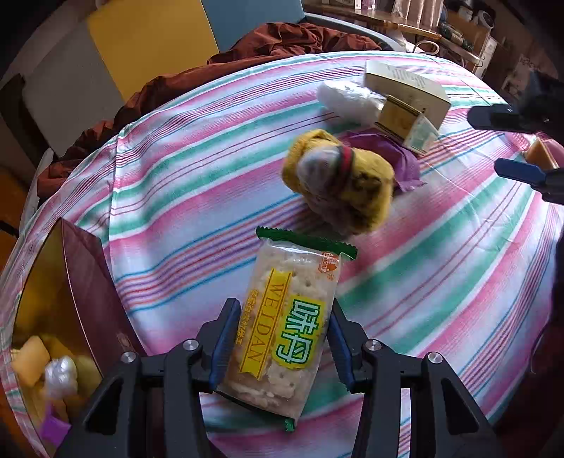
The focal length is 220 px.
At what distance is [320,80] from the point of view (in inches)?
8.67

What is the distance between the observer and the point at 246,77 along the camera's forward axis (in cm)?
23.6

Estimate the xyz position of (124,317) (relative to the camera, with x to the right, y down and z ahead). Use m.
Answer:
(-0.125, 0.057, 0.134)

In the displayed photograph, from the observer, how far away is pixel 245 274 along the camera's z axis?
0.456 ft

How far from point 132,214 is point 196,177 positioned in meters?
0.076

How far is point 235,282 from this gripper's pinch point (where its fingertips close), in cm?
3.2

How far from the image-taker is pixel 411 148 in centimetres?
13.7

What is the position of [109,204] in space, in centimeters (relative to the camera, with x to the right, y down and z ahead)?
(-18.2, -4.5, 17.5)

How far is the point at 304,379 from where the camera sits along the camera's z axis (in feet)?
0.276

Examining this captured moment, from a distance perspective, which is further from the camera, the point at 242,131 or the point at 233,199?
the point at 242,131

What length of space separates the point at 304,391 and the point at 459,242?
16.1cm

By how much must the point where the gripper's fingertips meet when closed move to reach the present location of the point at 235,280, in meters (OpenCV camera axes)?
(-0.029, -0.013, 0.008)

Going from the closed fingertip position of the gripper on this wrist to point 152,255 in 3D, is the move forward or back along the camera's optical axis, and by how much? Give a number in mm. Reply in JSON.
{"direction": "forward", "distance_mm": 24}

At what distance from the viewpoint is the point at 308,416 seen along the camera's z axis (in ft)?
0.337

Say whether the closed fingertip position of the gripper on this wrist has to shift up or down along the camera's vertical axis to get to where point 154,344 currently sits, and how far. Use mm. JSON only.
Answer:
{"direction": "down", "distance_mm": 36}

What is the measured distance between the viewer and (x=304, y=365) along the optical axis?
8.7 centimetres

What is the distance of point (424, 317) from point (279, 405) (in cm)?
10.8

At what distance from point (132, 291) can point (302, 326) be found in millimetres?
137

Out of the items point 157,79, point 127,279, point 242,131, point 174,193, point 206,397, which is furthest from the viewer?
point 157,79

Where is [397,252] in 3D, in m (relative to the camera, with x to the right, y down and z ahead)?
(0.081, 0.004, 0.136)

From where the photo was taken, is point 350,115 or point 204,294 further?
point 350,115

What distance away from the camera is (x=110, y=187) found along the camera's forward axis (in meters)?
0.186

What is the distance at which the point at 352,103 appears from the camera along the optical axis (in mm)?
159

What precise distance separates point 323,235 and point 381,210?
0.046m

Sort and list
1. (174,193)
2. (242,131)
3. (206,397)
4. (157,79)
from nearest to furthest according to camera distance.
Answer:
1. (206,397)
2. (174,193)
3. (242,131)
4. (157,79)

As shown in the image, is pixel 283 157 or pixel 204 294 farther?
pixel 283 157

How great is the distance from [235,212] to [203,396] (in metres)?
0.134
